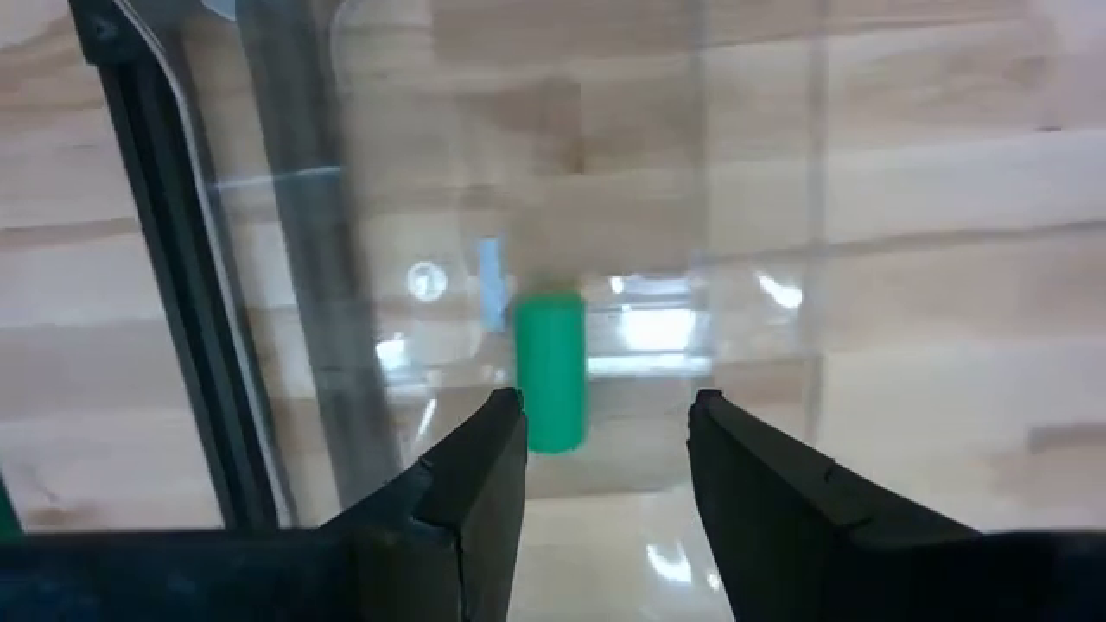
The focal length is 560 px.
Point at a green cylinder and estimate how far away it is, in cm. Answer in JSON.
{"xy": [550, 342], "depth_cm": 21.3}
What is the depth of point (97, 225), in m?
0.235
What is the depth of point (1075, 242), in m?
0.233
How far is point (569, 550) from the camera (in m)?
0.275
